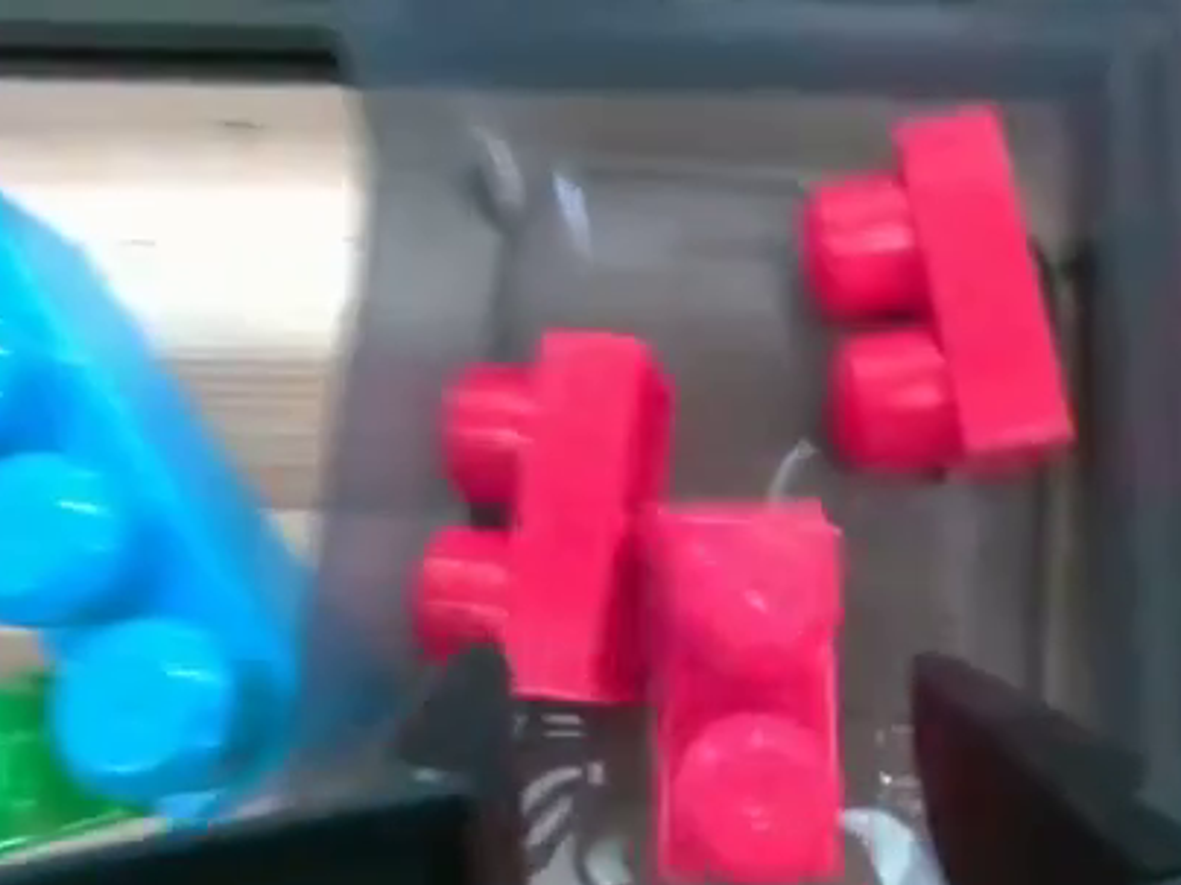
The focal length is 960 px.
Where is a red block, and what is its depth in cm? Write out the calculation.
Position in the image: (559, 424)
Edge pixels: (521, 693), (565, 330)
Span in pixels = sqrt((565 - 521)^2 + (693 - 330)^2) = 366 px
Actual span: about 6.2 cm
Distance = focal length * actual span / span in pixels = 960 * 6.2 / 366 = 16.3 cm
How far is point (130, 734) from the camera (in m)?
0.135
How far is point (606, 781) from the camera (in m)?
0.186
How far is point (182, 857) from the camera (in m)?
0.047
